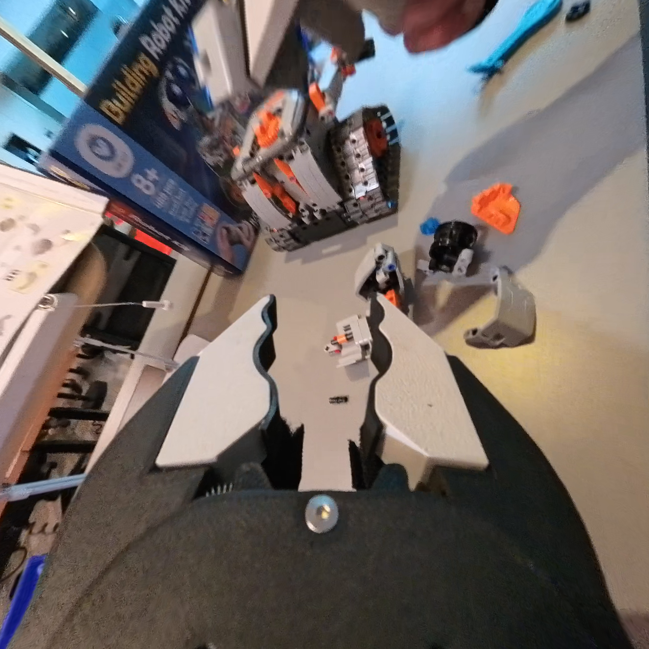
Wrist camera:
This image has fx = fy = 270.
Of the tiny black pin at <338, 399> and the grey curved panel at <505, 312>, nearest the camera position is the grey curved panel.
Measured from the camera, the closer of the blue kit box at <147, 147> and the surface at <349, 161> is the surface at <349, 161>.
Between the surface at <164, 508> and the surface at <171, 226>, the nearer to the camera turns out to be the surface at <164, 508>.
